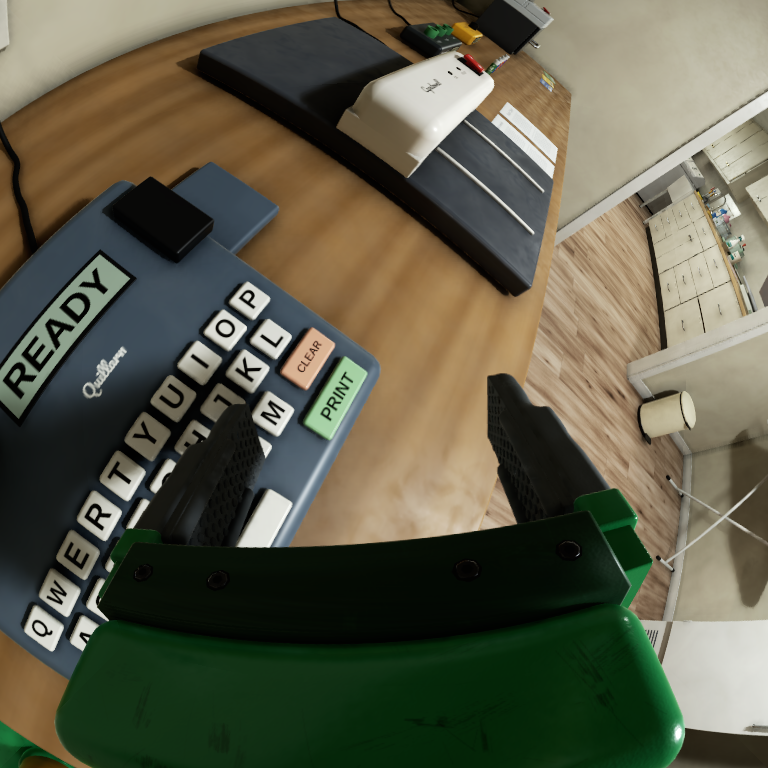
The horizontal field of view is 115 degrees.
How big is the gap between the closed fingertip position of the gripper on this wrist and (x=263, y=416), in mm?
71

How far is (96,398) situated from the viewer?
15.8cm

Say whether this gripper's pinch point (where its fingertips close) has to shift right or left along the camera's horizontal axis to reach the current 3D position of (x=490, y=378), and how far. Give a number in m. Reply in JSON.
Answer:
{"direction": "right", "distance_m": 0.046}

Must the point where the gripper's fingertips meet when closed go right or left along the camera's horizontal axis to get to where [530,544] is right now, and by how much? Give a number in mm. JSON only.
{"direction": "right", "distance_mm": 31}

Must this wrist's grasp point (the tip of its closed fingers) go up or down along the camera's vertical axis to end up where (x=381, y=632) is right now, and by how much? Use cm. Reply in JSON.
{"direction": "down", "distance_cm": 2.1}

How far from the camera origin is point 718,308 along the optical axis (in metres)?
2.302

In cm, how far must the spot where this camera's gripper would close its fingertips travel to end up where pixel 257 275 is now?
12.9

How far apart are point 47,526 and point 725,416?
327.6 centimetres

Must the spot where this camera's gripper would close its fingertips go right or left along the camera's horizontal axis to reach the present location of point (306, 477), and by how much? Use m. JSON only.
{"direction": "left", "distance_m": 0.036}

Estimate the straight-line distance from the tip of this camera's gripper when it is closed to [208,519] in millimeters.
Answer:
74

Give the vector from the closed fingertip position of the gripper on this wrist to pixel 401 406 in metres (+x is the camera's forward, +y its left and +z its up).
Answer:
(0.151, -0.020, -0.003)

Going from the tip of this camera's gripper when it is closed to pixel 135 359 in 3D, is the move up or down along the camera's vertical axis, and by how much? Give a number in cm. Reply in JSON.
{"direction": "up", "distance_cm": 2.7}

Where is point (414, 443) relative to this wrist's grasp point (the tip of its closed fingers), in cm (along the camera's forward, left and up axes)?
(14.7, -3.0, -3.2)

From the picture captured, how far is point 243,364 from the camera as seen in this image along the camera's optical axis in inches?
7.75

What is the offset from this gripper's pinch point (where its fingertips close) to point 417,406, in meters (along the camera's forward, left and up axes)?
(0.158, -0.033, -0.004)

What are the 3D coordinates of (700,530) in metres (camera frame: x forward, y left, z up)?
(2.049, -2.379, -1.101)

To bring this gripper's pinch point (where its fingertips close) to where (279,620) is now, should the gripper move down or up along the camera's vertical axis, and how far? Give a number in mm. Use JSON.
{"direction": "down", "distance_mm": 22}

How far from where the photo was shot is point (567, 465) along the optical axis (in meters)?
0.088

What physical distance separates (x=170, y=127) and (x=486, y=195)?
0.349m

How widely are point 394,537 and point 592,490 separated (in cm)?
21.3
